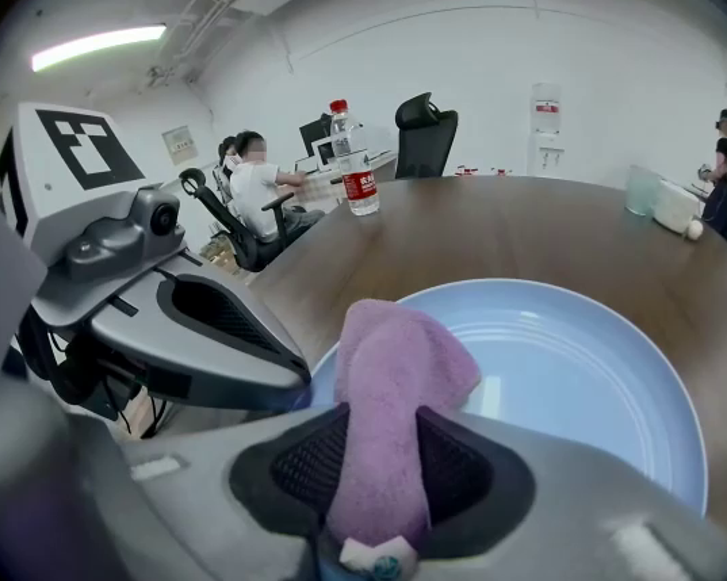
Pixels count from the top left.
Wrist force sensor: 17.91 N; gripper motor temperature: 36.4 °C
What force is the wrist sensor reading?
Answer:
The wrist force sensor reads 17.91 N.
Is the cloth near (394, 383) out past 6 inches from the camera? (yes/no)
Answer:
no
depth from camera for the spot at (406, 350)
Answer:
Maybe 4.2 inches.
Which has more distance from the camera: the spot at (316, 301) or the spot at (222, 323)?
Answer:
Farther: the spot at (316, 301)
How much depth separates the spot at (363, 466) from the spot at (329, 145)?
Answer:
About 56.9 inches.
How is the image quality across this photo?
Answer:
The room is well lit, but the wide-angle lens bends the scene and the background looks a bit soft.
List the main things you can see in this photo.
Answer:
Robot grippers, towel, plate, bottle, table, office chairs, people
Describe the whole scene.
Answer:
A robot gripper holds a purple cloth over a light blue plate on a brown table, with another gripper close by on the left. A clear bottle with a red cap and red label stands further back on the table. Behind it is a white-walled office with people and black office chairs.
